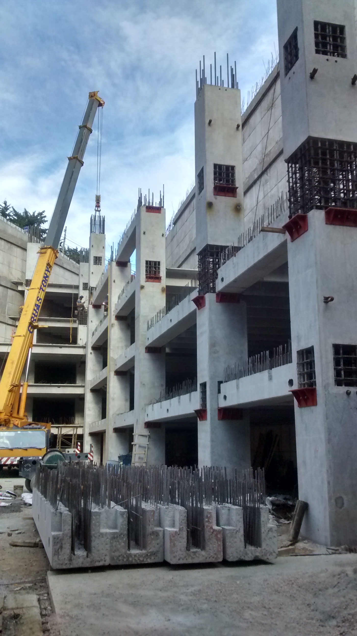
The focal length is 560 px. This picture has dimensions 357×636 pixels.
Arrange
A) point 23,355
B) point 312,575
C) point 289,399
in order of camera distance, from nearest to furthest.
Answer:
point 312,575, point 289,399, point 23,355

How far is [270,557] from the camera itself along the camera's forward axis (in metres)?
9.46

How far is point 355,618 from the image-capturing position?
6266mm

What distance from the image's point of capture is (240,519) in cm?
926

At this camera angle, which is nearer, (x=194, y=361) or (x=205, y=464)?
(x=205, y=464)

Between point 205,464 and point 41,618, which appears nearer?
point 41,618

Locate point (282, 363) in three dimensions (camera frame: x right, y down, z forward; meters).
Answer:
(2.83, 1.23, 15.19)

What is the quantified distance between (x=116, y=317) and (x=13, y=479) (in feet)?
41.8

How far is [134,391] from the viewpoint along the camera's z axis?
31.4 m

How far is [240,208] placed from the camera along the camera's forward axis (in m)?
21.7

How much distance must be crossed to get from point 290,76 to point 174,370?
83.6 feet

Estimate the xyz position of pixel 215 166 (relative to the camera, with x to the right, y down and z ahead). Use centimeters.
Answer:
(147, -595, 2191)

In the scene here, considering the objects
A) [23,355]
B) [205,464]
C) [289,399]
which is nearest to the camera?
[289,399]

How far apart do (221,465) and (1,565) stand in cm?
1100

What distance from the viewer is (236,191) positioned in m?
21.8

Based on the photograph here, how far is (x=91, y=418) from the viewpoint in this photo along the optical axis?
147 feet

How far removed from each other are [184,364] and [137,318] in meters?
6.92

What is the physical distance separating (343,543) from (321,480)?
1.32 m

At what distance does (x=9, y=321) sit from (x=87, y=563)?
142 feet

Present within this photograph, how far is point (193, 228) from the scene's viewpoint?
4350 centimetres

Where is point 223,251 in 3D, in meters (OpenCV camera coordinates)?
(1.75, -2.58, 21.56)

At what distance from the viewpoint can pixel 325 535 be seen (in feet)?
38.4

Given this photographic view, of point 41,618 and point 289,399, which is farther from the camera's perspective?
point 289,399
